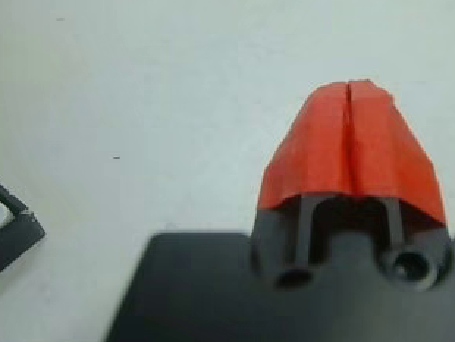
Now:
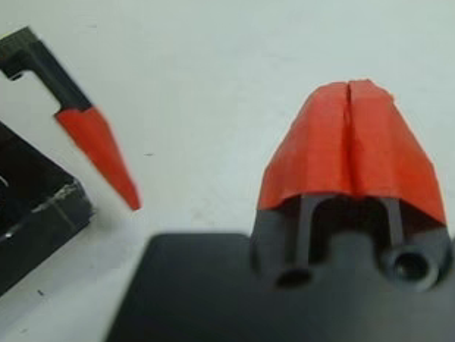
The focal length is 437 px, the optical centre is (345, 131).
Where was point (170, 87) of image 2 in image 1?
[146, 80]
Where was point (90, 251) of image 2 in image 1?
[51, 261]
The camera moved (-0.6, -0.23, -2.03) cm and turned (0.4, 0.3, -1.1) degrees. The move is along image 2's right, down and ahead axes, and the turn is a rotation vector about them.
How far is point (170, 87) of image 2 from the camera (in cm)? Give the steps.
Match in image 1: (146, 80)
Lens distortion: small
With the camera's turn undone = (146, 80) rotated by (-0.4, -0.3, 1.1) degrees = (144, 79)
Disparity in x = 144 - 170 = -26 px
Pixels from centre = 144 - 345 = -201 px
Depth = (focal length * move right - pixels from centre * move ahead) / disparity = (437 * (-0.6) - (-201) * (-2.03)) / (-26) = (-262.2 - 408.03) / (-26) = -670.23 / (-26) = 25.8 cm
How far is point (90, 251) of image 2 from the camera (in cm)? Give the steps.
Match in image 1: (51, 261)
Lens distortion: small
With the camera's turn undone = (51, 261) rotated by (-0.4, -0.3, 1.1) degrees = (45, 259)
Disparity in x = 45 - 90 = -45 px
Pixels from centre = 45 - 345 = -300 px
Depth = (focal length * move right - pixels from centre * move ahead) / disparity = (437 * (-0.6) - (-300) * (-2.03)) / (-45) = (-262.2 - 609) / (-45) = -871.2 / (-45) = 19.4 cm
